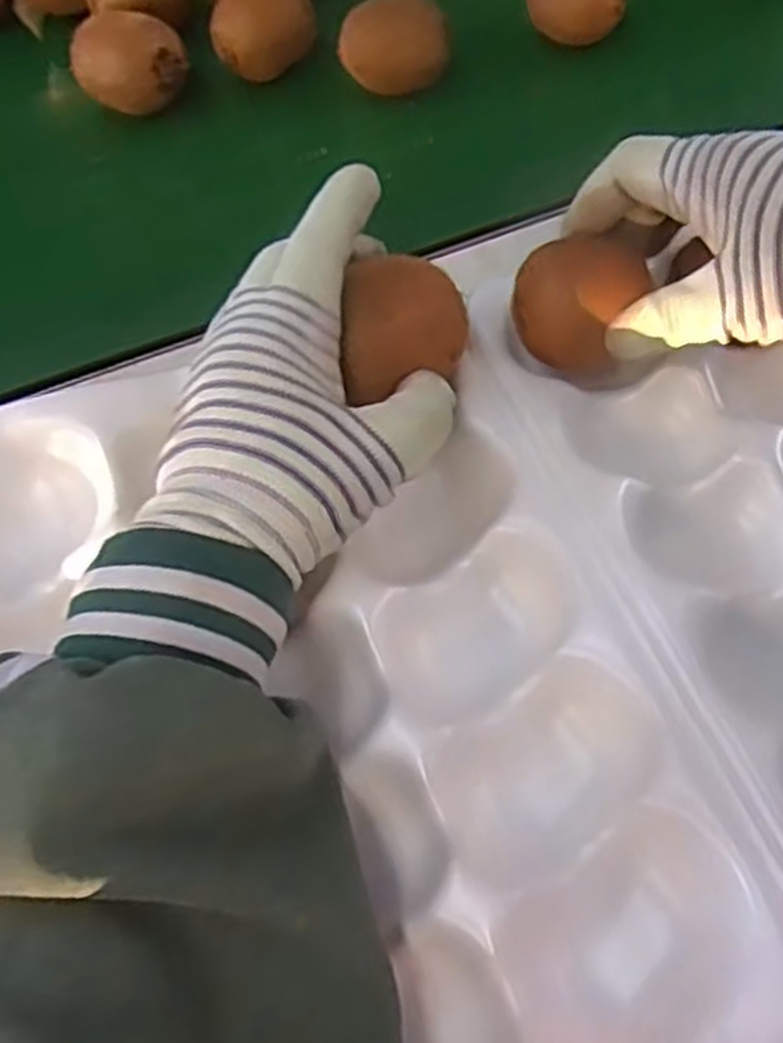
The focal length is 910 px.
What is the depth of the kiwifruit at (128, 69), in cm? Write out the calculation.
Edge pixels: (69, 63), (188, 63)
True span ≈ 6.5 cm
Span in pixels = 188 − 69 = 119 px
Depth = focal length × true span / span in pixels = 910 × 6.5 / 119 = 49.7 cm
